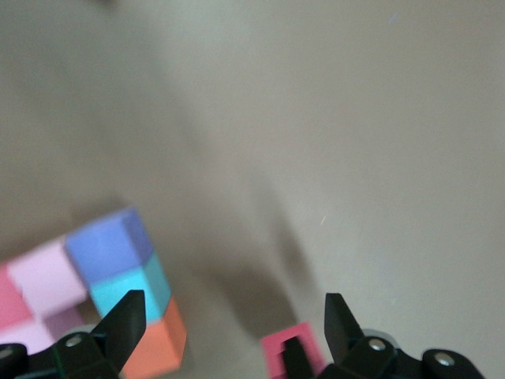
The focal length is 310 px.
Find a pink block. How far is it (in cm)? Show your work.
Position in the image: (44, 275)
Endpoints: (32, 250), (61, 311)
Apparent span = √((61 - 32)² + (311 - 250)²) = 68 px
Real span ≈ 7.2 cm
Depth = focal length × real span / apparent span = 310 × 7.2 / 68 = 32.8 cm
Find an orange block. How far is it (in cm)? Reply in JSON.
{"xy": [156, 355], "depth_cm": 33.9}
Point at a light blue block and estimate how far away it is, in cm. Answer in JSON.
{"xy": [147, 278], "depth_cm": 33.5}
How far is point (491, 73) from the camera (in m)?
0.38
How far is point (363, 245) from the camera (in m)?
0.40
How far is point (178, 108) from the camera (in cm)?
35.7
